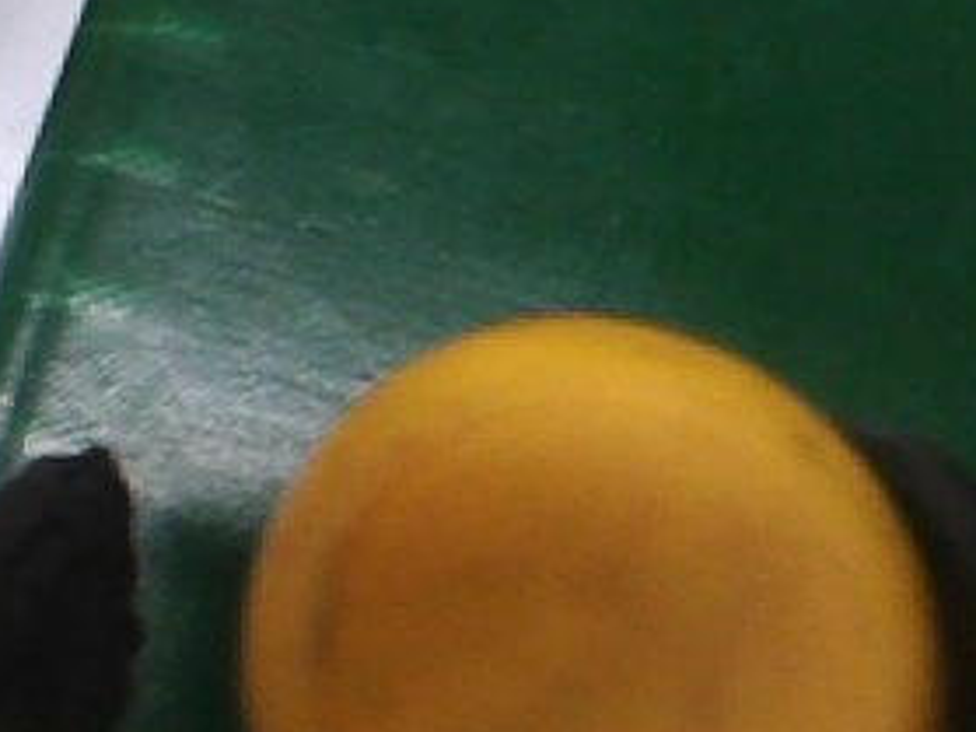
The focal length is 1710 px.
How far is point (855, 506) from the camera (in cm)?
10.0
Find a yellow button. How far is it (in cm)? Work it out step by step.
Location: (592, 677)
Opposite edges: (243, 689), (942, 689)
Size in the image = 942 - 243 = 699 px
Real size ~ 4.0 cm
Depth = focal length * real size / size in the image = 1710 * 4.0 / 699 = 9.8 cm
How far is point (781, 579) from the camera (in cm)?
9.8
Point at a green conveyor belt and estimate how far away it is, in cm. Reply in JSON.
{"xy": [813, 99], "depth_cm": 18.3}
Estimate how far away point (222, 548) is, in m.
0.17
